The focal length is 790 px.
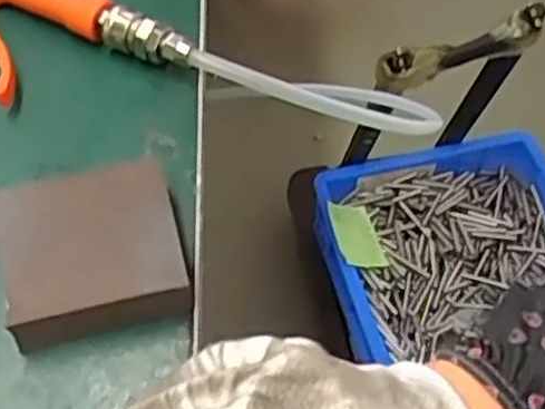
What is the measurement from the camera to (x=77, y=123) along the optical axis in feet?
1.345

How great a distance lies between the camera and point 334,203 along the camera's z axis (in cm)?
104.9

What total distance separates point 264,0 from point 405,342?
856mm

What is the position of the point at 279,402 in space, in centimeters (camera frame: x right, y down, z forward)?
(0.2, 6.8, 27.3)

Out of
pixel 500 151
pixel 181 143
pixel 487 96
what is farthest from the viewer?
pixel 500 151

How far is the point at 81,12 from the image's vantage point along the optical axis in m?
0.417

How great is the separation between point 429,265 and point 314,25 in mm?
786

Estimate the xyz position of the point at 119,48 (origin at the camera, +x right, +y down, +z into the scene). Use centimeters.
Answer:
(-8.1, -8.3, 41.3)

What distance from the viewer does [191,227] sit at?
1.158ft

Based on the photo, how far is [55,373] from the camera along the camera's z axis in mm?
320

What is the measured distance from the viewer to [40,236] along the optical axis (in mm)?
326

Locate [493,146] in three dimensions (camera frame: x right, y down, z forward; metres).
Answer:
(0.303, -0.080, 1.112)

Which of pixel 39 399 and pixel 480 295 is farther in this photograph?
pixel 480 295

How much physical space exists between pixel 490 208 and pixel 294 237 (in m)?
0.295

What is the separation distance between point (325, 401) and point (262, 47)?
1.425 meters

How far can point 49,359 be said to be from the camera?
0.324 meters

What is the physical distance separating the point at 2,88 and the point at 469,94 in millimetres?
717

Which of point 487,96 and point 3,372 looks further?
point 487,96

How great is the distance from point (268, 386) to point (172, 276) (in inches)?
2.67

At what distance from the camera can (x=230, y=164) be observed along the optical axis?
1.200 metres

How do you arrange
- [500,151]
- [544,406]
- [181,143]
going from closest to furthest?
[544,406], [181,143], [500,151]

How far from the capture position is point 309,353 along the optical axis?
0.294 metres

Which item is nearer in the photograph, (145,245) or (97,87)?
(145,245)
